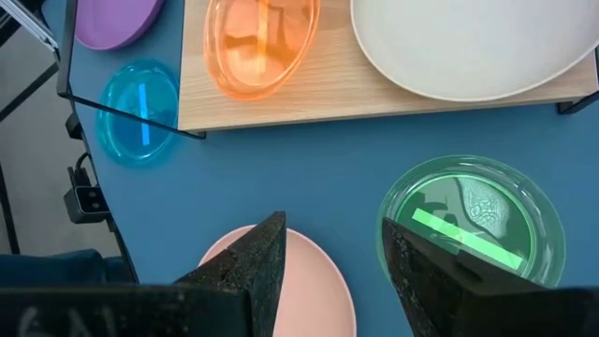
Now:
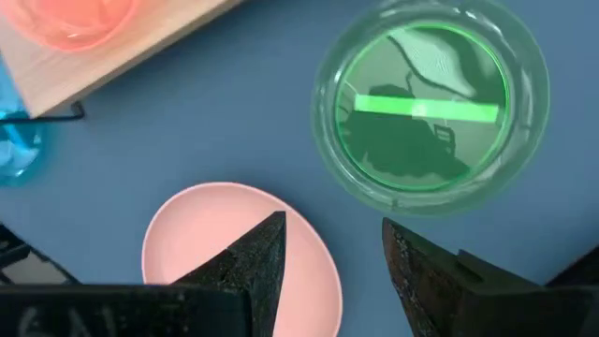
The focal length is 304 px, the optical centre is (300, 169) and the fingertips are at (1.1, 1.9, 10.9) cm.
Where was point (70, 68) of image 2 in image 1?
[224, 110]
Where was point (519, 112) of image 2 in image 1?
[537, 271]
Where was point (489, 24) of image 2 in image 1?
[533, 204]
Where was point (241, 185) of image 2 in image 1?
[297, 233]
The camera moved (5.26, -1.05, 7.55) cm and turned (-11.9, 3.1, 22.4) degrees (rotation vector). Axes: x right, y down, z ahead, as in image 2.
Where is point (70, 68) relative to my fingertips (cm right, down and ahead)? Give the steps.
Match in image 1: (224, 110)
Lens distortion: small
Without the rotation = (224, 110) rotated by (11.9, -3.1, -22.4) degrees = (171, 81)
Parallax in x = 171 - 70 = 101 px
Pixels from centre = 171 - 300 = -129 px
Depth = (focal length * move right - pixels from centre * move ahead) / parallax = (304 * 5.26 - (-129) * 7.55) / 101 = (1599.04 - (-973.95)) / 101 = 2572.99 / 101 = 25.5 cm
Right of the camera ~ -19.5 cm
Down from the camera ~ -8.6 cm
Offset = (right, down, depth) - fingertips = (-19.5, -8.6, 25.5) - (1.1, 1.9, 10.9) = (-20.6, -10.5, 14.6) cm
Between the fingers? no
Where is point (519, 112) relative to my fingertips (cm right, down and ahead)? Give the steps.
Match in image 1: (537, 271)
Lens distortion: small
Without the rotation = (537, 271) rotated by (11.9, -3.1, -22.4) degrees = (516, 115)
Parallax in x = 516 - 519 = -3 px, too small to triangulate
Estimated depth ~ 20.9 cm
Right of the camera ~ 15.3 cm
Down from the camera ~ -4.0 cm
Offset = (right, down, depth) - fingertips = (15.3, -4.0, 20.9) - (1.1, 1.9, 10.9) = (14.2, -5.9, 10.0) cm
Between the fingers? no
